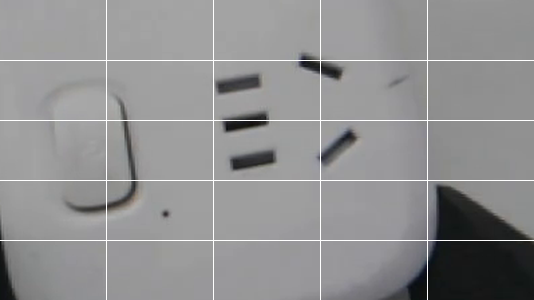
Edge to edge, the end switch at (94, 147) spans 11 millimetres.
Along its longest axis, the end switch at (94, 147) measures 19 millimetres.
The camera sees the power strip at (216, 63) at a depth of 107 millimetres.
